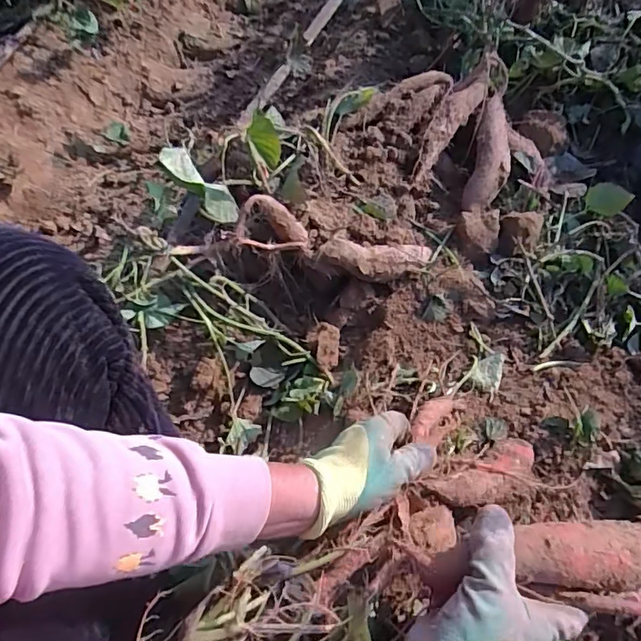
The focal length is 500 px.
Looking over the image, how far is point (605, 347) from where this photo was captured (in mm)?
651

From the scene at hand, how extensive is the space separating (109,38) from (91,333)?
1.034 metres

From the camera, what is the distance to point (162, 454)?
34.7cm

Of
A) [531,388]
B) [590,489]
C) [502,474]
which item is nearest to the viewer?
[502,474]

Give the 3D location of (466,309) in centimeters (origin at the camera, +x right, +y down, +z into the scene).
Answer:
(20.5, -1.6, 66.6)

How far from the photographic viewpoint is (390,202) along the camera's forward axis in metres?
0.746

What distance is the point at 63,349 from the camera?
1.180ft

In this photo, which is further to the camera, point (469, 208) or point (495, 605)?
point (469, 208)

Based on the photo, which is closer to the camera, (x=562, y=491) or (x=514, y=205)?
(x=562, y=491)

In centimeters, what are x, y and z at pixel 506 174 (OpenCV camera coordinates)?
(29.2, -22.8, 74.2)

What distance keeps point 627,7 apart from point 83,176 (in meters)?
1.145

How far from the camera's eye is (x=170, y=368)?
0.687 metres

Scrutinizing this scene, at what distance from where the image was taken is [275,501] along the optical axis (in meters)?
0.366

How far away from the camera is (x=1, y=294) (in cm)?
34.7

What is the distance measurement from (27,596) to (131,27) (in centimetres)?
119.8

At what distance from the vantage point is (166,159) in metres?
0.632

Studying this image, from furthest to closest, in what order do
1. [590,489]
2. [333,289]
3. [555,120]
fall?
[555,120] → [333,289] → [590,489]

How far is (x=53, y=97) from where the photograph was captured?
1084mm

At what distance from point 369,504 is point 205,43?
120.5 centimetres

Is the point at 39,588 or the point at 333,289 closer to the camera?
the point at 39,588

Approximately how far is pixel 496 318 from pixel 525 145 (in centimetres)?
31.1

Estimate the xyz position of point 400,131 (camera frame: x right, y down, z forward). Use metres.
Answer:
(0.126, -0.290, 0.757)

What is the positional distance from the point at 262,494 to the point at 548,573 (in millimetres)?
211
